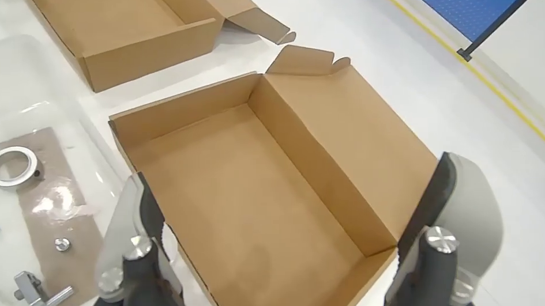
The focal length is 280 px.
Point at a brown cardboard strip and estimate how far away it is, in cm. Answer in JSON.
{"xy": [52, 201], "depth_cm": 29.4}
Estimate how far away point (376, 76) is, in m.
1.95
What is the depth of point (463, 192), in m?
0.09
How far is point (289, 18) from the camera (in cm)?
195.8
